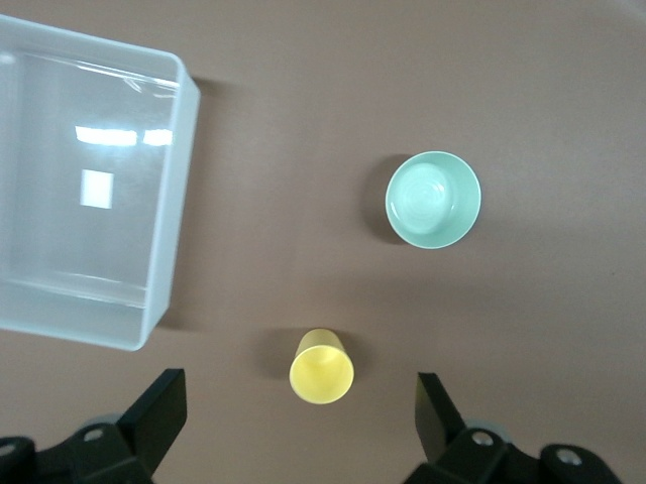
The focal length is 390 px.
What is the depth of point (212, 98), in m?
0.492
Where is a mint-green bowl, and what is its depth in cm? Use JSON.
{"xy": [434, 189], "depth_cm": 52.4}
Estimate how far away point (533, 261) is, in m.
0.550
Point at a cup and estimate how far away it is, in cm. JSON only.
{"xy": [321, 372], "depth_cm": 53.4}
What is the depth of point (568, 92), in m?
0.514
